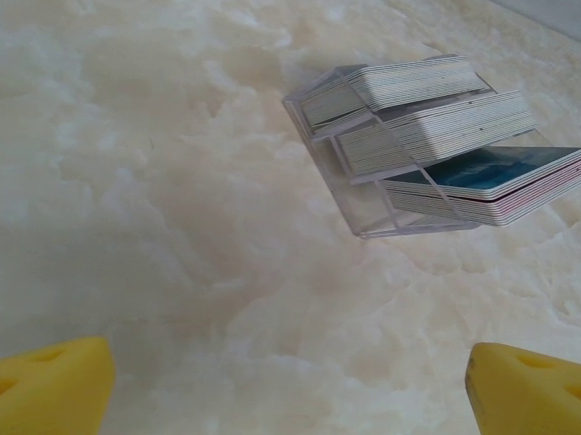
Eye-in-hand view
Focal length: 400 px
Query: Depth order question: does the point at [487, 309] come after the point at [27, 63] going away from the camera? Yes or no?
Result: yes
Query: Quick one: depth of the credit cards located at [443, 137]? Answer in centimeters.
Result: Around 16.8 centimetres.
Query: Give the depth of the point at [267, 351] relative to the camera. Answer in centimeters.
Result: 17.0 centimetres, roughly.
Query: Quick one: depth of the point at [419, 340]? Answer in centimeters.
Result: Depth: 20.3 centimetres.
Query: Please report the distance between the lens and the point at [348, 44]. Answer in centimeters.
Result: The point at [348, 44] sits about 28.4 centimetres away.
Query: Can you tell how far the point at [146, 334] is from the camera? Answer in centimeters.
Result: Approximately 15.5 centimetres.
